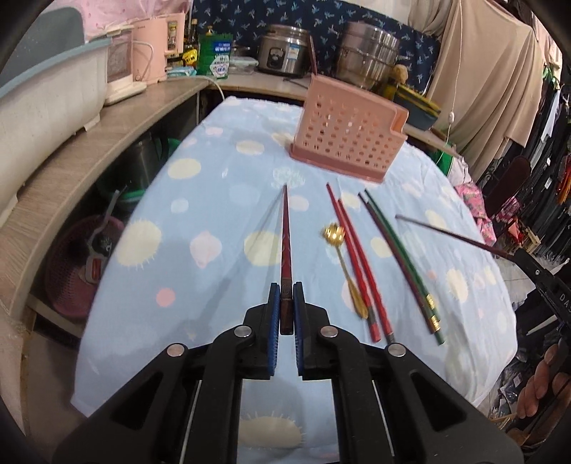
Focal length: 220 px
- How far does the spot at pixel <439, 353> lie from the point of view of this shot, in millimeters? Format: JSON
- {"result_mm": 186}
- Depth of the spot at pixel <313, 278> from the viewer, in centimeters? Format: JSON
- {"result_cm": 22.5}
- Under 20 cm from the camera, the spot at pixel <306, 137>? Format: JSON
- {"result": false}
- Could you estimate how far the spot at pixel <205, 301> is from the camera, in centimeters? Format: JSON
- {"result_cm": 18.4}
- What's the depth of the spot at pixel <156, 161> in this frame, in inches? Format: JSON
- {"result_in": 22.7}
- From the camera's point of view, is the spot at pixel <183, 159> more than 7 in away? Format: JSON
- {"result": true}
